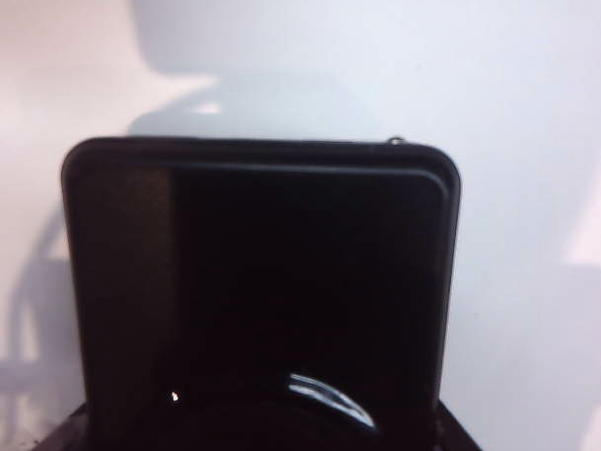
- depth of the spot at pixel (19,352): 11.5 cm.
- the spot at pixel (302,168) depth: 7.4 cm.
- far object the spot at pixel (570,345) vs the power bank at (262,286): The spot at pixel (570,345).
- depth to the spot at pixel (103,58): 9.4 cm.
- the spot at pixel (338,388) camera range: 8.0 cm.
